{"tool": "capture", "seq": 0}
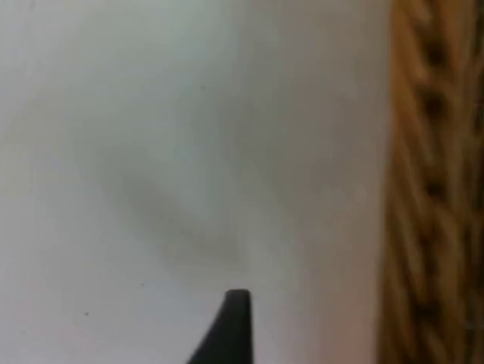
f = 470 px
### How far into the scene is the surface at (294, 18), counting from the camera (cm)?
16.5 centimetres

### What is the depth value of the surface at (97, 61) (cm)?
16.0 centimetres

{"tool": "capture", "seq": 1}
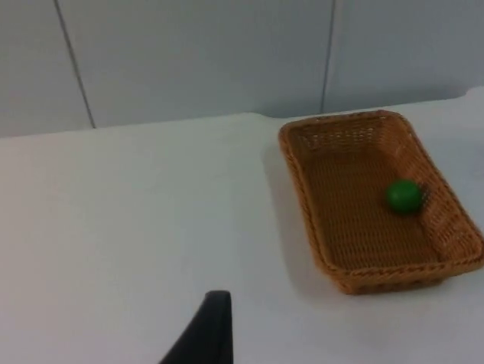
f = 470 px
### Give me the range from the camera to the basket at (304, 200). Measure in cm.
59.3 centimetres

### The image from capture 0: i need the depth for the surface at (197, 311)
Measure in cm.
15.9 centimetres

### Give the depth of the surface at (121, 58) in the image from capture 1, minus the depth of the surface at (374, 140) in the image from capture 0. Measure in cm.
59.9 centimetres

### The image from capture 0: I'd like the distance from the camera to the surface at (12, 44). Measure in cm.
15.8 centimetres

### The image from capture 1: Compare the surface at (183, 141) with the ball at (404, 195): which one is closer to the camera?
The ball at (404, 195)

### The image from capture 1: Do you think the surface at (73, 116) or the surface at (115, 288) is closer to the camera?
The surface at (115, 288)

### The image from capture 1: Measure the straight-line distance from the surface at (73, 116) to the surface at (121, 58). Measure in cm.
13.9 centimetres

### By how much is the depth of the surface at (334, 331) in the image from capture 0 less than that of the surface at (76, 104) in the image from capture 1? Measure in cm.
63.4 centimetres

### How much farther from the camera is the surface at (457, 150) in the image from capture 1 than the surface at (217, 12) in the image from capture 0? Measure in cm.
60.3 centimetres

